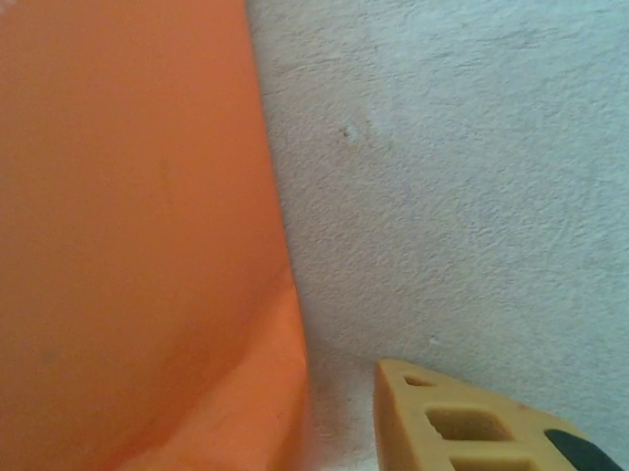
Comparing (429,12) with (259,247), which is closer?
(429,12)

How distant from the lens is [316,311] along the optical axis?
0.095 metres

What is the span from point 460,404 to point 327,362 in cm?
3.3

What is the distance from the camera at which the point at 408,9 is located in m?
0.070

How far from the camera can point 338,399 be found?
0.100 meters

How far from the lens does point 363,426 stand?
9.9 centimetres

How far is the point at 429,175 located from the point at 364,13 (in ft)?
0.097

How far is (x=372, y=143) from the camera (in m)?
0.079

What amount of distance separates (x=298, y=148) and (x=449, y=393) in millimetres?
52

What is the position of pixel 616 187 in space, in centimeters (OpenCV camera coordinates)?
(4.6, -0.7, 6.5)

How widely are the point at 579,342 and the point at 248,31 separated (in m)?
0.082

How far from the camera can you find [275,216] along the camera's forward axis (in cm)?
9.0

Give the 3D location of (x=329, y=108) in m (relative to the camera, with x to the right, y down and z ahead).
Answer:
(0.003, -0.024, 0.080)

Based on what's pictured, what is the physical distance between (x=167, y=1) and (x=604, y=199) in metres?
0.078

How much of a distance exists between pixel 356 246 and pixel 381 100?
28 millimetres

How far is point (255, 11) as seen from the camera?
0.080 meters

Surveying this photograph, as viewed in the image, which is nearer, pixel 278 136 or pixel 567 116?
pixel 567 116

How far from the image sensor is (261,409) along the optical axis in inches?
3.26

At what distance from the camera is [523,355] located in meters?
0.079

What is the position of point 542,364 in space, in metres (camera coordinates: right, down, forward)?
(0.041, 0.023, 0.078)
